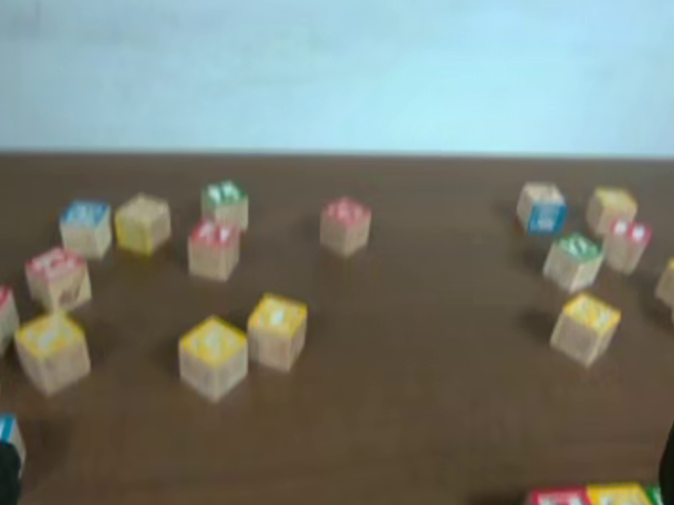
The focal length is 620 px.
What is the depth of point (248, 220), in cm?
54.6
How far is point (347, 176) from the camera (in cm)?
62.3
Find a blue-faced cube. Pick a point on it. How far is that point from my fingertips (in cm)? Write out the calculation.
Where the fingertips would meet: at (315, 462), depth ≈ 9.5 cm
Blue-faced cube: at (540, 203), depth ≈ 55.6 cm
Ahead = object depth − fingertip depth = 55.6 − 9.5 = 46.1 cm
Right of the fingertips ≈ 19.9 cm
Down from the fingertips ≈ -7.1 cm
Distance = √(ahead² + right² + down²) = √(46.1² + 19.9² + (-7.1)²) = 50.7 cm
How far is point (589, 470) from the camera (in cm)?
35.4
